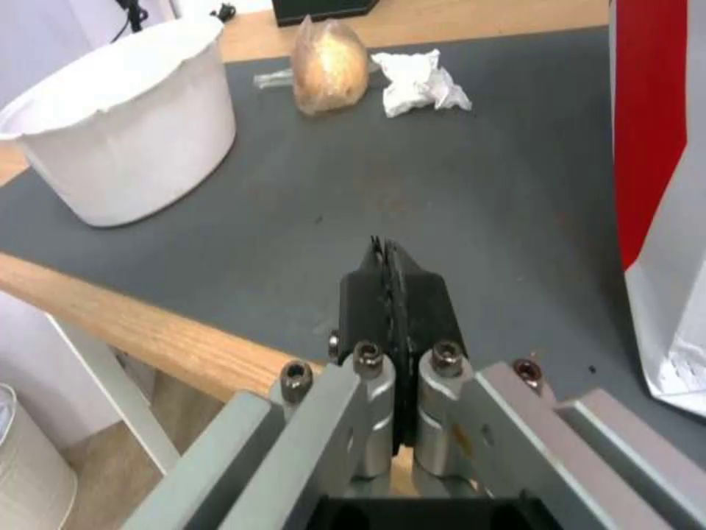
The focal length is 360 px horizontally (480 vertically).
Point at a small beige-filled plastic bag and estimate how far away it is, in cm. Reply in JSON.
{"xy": [330, 67], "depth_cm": 40.3}
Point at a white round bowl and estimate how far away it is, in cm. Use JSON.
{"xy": [125, 140], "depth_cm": 31.8}
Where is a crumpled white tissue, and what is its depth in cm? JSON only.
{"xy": [419, 79], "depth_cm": 36.3}
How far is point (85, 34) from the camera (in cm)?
103.5
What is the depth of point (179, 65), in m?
0.325
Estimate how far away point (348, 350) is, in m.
0.098
